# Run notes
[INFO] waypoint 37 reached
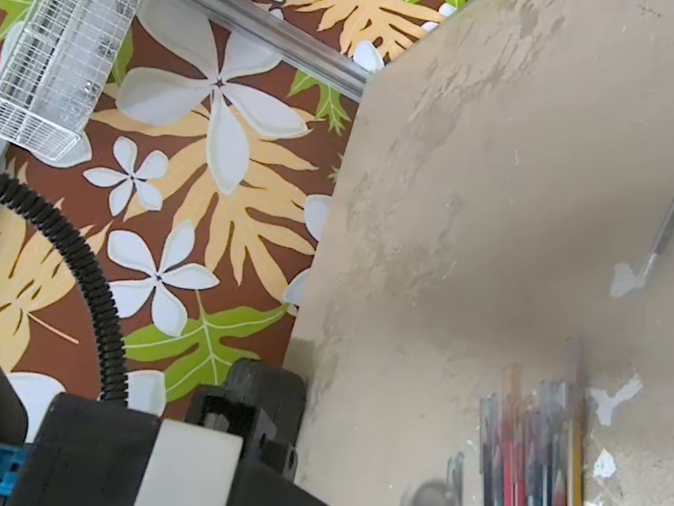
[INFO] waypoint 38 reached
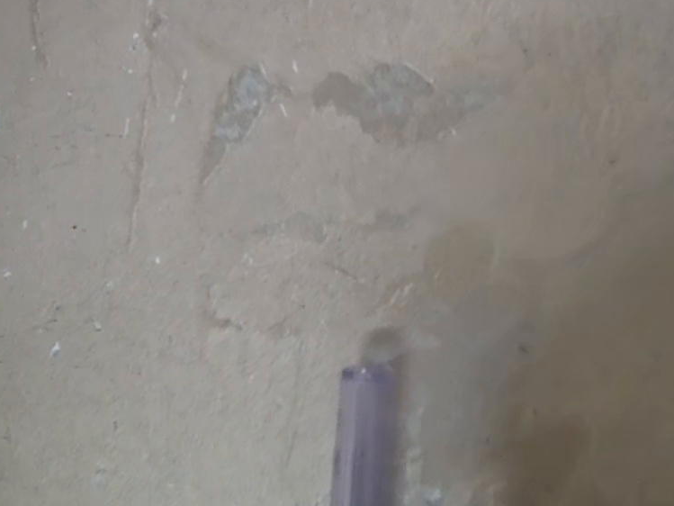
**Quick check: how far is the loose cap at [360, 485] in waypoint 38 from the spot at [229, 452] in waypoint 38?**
Somewhere around 1.3 inches.

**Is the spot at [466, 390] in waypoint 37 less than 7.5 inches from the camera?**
nope

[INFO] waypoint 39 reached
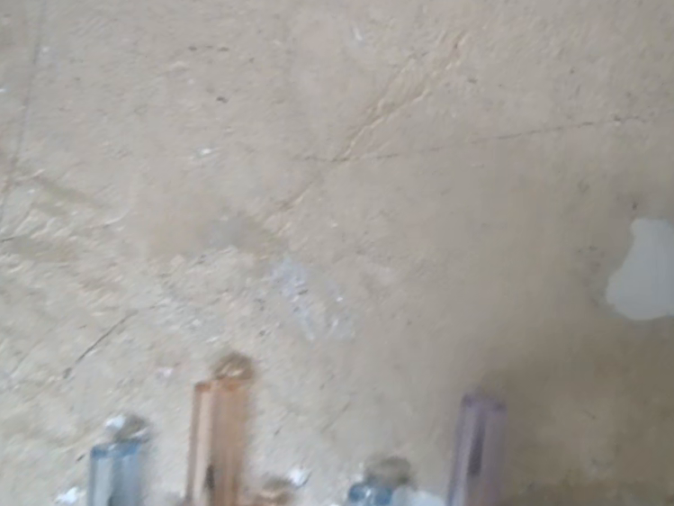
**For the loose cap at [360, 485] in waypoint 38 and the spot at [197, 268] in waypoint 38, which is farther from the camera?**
I'd go with the spot at [197, 268] in waypoint 38.

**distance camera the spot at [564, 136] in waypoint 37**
Roughly 16.9 inches.

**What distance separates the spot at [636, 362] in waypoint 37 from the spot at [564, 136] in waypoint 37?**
Around 7.1 inches, point to point.

